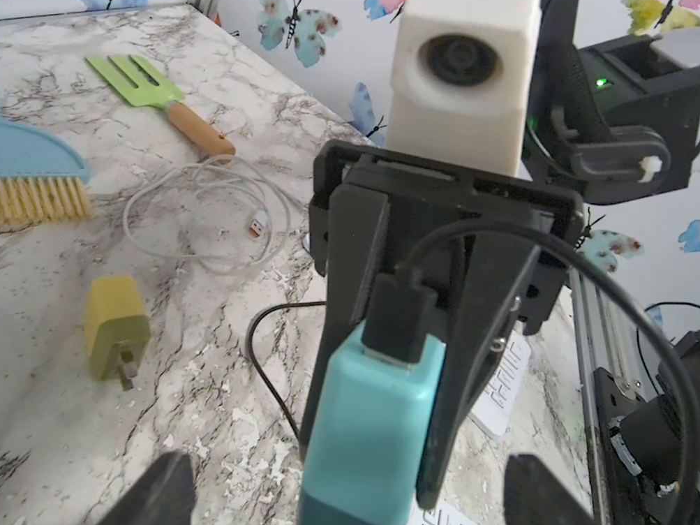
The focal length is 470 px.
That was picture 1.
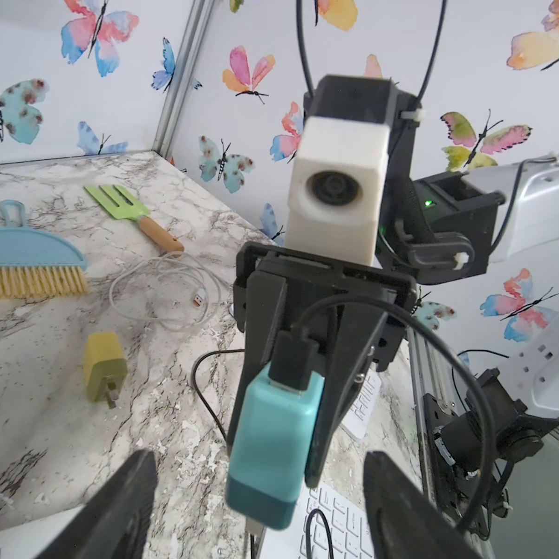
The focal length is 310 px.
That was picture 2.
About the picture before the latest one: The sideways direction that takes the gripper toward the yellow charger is left.
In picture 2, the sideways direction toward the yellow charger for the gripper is left.
